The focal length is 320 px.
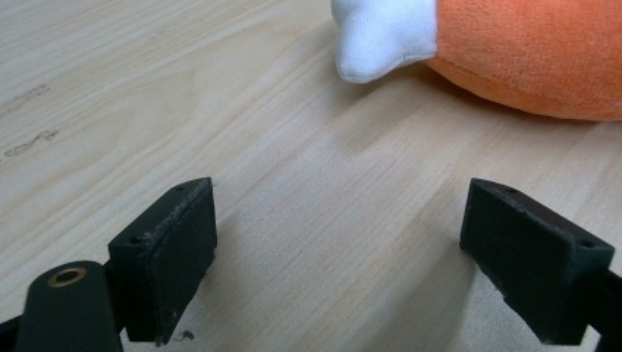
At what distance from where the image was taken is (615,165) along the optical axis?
131 millimetres

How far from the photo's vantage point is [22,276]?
4.31 inches

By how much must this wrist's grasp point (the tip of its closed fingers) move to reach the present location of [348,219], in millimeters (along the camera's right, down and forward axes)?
(4, 9, 7)

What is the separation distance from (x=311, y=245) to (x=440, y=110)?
0.085 m

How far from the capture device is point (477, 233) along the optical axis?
0.295ft

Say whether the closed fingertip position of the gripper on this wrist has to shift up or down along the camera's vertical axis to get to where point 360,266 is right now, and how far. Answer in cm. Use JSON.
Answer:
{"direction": "down", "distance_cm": 2.4}

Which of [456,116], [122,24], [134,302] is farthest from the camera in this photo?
[122,24]

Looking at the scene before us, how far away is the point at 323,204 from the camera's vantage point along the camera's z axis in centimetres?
12.3

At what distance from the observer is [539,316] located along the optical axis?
0.234 ft

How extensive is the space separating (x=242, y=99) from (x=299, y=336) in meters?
0.101

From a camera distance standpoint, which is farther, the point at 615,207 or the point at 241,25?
the point at 241,25

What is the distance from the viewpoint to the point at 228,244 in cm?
11.6

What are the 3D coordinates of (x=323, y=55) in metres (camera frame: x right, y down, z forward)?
(0.006, -0.060, 0.157)

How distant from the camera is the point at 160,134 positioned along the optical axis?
137mm

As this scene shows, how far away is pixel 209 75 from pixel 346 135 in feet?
0.239

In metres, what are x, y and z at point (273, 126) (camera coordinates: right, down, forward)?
(-0.016, -0.022, 0.139)

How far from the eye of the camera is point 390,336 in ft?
0.338

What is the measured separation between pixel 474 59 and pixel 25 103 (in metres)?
0.192

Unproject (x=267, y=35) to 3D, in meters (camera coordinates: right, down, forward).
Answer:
(-0.023, -0.073, 0.165)

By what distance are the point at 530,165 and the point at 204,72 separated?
0.495 feet

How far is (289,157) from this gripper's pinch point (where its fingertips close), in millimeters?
30

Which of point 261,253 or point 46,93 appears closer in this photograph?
point 261,253

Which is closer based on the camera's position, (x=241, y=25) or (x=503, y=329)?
(x=503, y=329)

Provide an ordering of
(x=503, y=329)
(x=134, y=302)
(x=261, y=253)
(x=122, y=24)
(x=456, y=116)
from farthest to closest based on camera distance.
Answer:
(x=122, y=24)
(x=456, y=116)
(x=261, y=253)
(x=503, y=329)
(x=134, y=302)

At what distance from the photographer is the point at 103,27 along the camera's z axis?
0.542 ft

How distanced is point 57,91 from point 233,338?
0.448ft

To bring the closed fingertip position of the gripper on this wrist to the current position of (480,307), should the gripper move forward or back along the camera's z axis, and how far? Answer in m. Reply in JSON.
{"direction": "back", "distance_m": 0.024}
